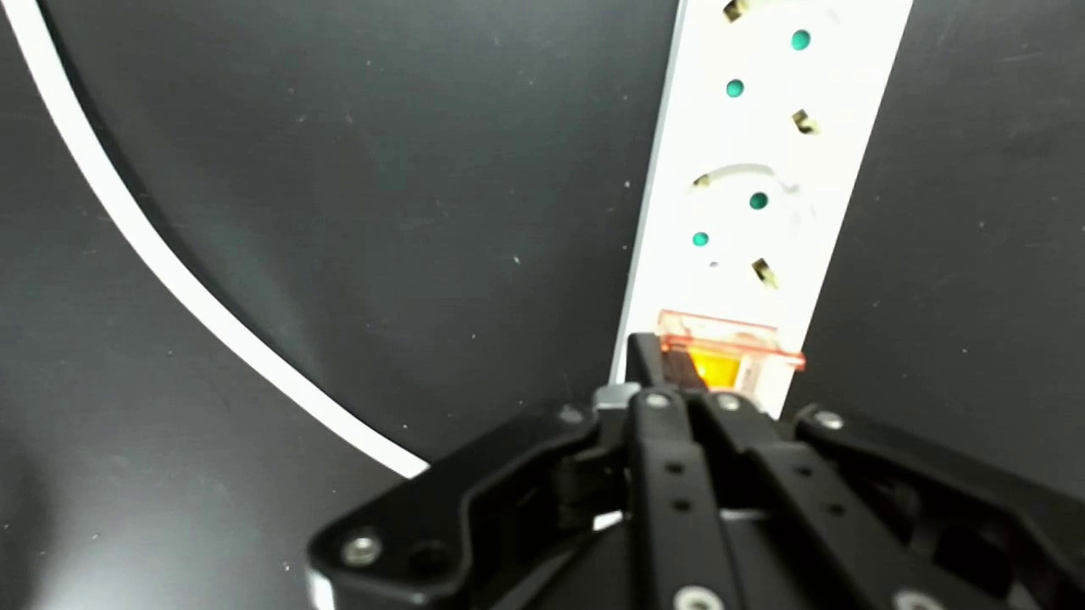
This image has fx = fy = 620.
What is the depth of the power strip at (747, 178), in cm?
17.2
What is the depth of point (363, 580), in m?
0.080
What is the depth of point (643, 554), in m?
0.078
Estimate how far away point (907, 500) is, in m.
0.107
